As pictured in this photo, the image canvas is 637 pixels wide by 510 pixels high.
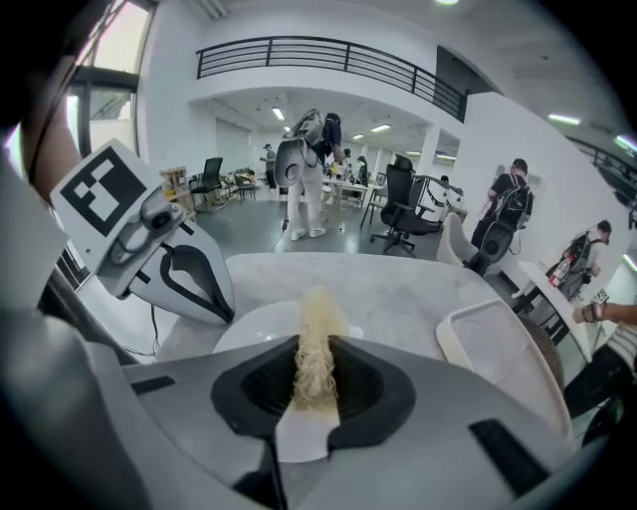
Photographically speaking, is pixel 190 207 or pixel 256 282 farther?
pixel 190 207

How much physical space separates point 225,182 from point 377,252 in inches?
149.46

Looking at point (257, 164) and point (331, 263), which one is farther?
point (257, 164)

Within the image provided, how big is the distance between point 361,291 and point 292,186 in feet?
4.889

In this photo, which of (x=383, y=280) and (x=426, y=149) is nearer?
(x=383, y=280)

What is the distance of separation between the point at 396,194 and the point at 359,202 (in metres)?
2.049

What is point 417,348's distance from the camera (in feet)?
0.491

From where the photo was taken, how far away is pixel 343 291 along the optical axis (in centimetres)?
22.0

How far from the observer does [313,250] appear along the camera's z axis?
1.657m

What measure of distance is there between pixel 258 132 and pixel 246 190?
2500 millimetres

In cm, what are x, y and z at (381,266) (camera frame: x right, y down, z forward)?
(12.6, 1.2, 28.2)

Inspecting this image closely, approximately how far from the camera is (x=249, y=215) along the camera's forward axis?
2.432 m

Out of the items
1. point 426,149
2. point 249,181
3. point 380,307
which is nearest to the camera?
point 380,307

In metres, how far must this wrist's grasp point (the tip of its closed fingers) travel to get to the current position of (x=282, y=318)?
0.067

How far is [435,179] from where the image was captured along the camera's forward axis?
221.5cm

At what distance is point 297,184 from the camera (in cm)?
141.5

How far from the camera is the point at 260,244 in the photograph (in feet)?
5.530

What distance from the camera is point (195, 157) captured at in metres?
2.422

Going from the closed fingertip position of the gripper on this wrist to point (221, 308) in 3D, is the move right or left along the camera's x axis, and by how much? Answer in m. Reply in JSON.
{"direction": "left", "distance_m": 0.093}

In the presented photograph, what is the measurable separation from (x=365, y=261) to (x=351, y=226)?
218.6 centimetres

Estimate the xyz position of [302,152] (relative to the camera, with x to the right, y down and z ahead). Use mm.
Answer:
(-129, -903, 1112)

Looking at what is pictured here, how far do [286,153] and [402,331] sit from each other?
4.790ft

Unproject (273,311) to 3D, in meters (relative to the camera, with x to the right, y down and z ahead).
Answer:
(-0.052, 0.060, 0.168)

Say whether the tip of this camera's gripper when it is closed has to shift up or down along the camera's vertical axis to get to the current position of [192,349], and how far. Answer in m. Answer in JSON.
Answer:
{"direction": "down", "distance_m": 0.044}

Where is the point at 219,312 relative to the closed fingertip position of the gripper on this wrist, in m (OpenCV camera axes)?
(-0.093, 0.000, 0.028)

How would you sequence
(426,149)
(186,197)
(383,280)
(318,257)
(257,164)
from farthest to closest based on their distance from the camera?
(257,164) → (426,149) → (186,197) → (318,257) → (383,280)

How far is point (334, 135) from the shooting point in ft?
3.831
